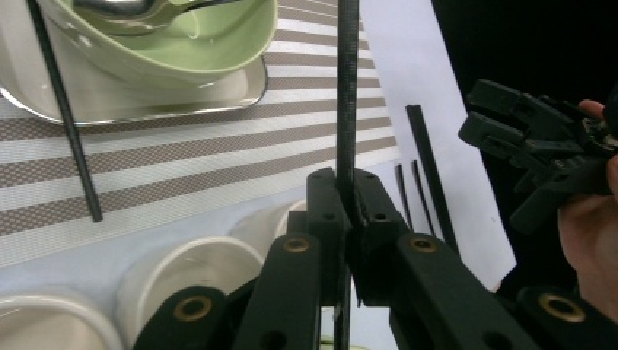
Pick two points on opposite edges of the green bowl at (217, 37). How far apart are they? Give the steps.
Actual span: about 9.3 cm
Edge pixels: (75, 43), (268, 43)
Span in pixels = 268 - 75 = 193 px
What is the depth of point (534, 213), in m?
0.297
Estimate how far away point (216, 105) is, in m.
0.220
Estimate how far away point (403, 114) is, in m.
0.375
